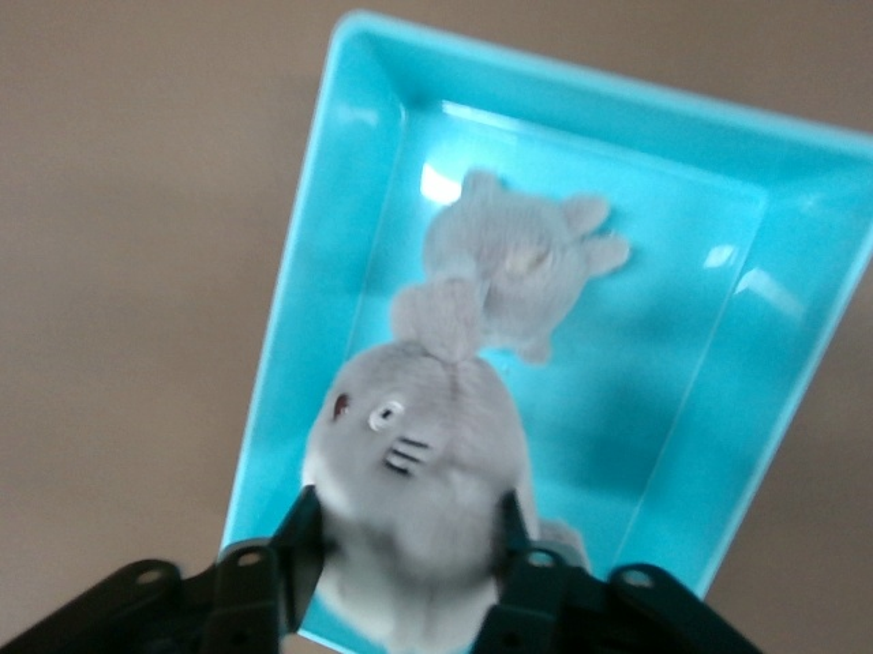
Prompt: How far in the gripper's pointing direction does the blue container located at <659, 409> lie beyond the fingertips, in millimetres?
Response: 168 mm

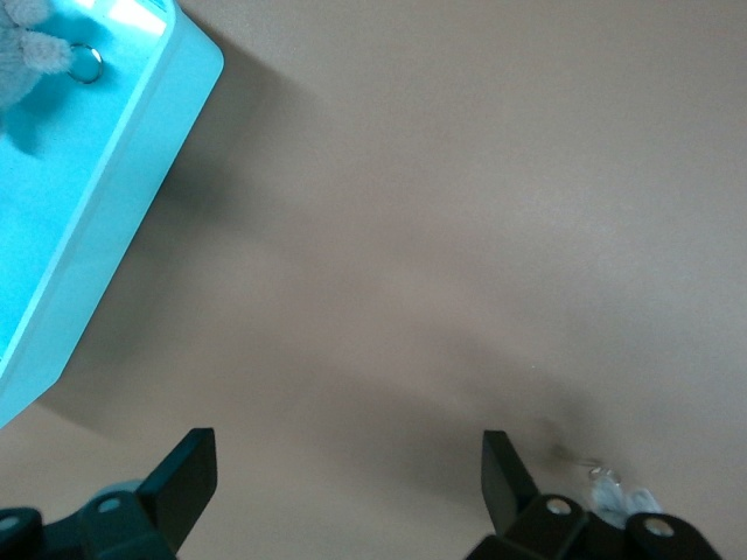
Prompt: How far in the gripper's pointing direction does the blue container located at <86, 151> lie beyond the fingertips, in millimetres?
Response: 165 mm

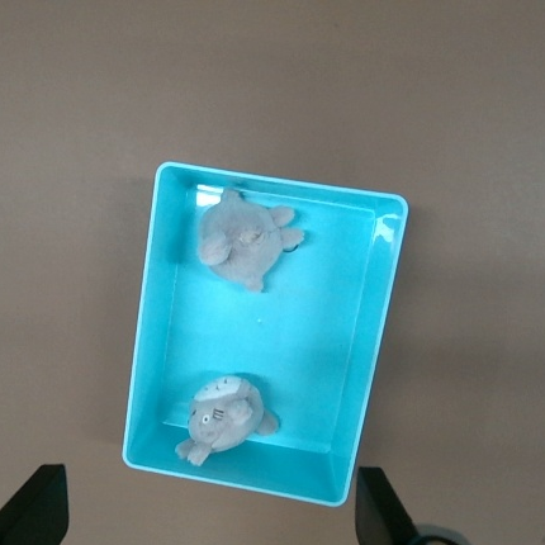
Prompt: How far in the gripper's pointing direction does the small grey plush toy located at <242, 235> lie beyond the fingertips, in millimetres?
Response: 371 mm

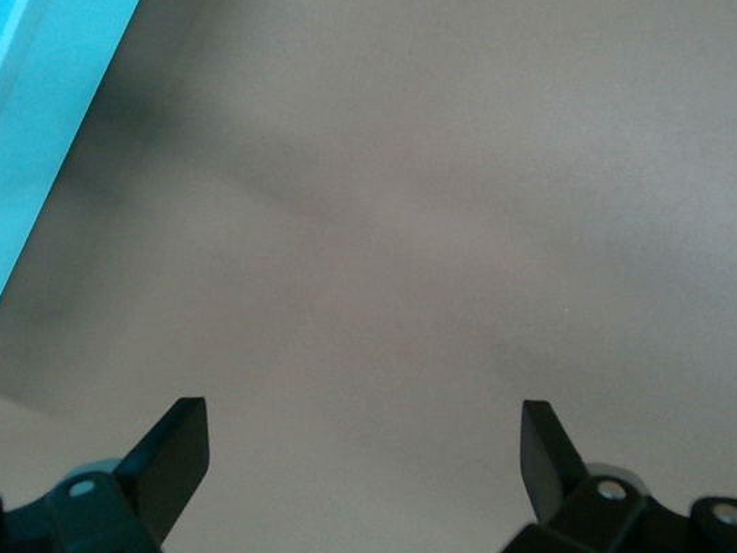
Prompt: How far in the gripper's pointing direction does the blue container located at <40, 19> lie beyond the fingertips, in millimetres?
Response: 62 mm

